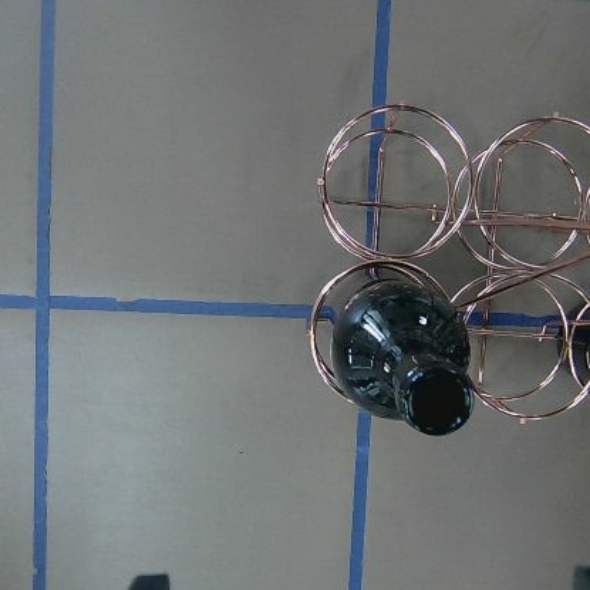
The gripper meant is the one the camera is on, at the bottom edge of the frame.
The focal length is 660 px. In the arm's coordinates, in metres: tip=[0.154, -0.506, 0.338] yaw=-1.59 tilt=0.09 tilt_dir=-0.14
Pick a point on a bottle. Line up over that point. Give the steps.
Bottle: at (398, 337)
Spot straight below the gripper: (331, 406)
Error right in the image ≈ 0.029 m
Error up in the image ≈ 0.055 m
Image right, in the arm's axes = (cos(yaw), sin(yaw)) = (cos(-1.59), sin(-1.59)) = (-0.019, -1.000)
Image up, in the arm's axes = (-sin(yaw), cos(yaw)) = (1.000, -0.019)
Move = error right · image right + error up · image up = 0.029 · (-0.019, -1.000) + 0.055 · (1.000, -0.019) = (0.054, -0.030) m
Goal = tip + move = (0.154, -0.506) + (0.054, -0.030) = (0.208, -0.536) m
Distance to move = √(0.054² + (-0.030)²) = 0.062 m
Lined up to begin with (within 0.02 m)? 0.062 ≥ 0.02, so no
